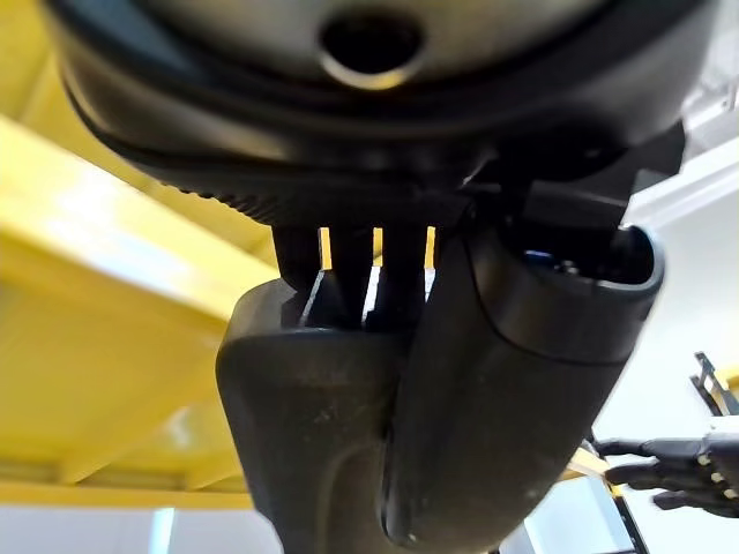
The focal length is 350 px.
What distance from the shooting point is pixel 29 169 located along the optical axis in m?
0.144

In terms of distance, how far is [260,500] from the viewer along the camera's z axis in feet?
0.367

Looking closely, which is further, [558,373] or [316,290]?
[316,290]

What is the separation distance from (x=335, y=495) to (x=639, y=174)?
4.45 inches

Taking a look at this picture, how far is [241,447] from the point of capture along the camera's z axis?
0.343 feet

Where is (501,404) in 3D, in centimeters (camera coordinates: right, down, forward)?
(2.4, 2.4, 7.4)

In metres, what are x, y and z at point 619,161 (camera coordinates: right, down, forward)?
(0.039, -0.022, 0.059)

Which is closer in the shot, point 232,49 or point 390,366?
point 232,49

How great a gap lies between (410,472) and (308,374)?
0.119ft

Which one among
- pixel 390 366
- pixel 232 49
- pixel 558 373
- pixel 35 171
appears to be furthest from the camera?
pixel 35 171

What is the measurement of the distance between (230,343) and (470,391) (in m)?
0.062

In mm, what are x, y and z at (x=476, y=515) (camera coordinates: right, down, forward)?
(22, 57, 89)

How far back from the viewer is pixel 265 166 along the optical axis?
60mm

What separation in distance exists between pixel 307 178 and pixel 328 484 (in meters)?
0.090

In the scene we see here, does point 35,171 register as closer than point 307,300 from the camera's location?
No

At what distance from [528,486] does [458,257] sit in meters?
0.058

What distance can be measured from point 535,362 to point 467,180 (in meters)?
0.037

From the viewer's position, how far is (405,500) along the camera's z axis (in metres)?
0.094

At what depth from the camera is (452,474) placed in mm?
84

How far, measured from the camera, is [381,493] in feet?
0.340

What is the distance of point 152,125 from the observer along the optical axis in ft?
0.179

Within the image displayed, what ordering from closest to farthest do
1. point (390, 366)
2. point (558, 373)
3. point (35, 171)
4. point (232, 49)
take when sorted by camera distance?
1. point (232, 49)
2. point (558, 373)
3. point (390, 366)
4. point (35, 171)

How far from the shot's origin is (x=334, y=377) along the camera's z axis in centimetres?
9.1
